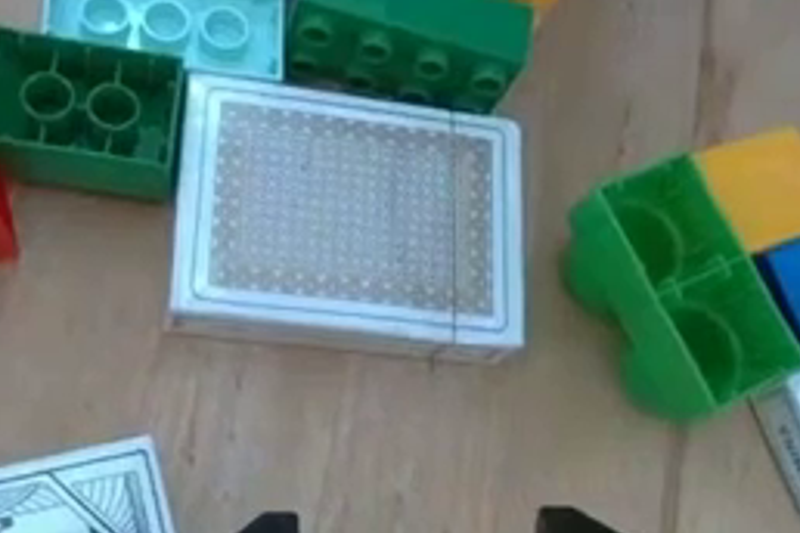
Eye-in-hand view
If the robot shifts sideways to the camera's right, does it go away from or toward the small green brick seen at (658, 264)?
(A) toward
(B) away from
A

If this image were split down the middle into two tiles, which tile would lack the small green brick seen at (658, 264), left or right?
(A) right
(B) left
B

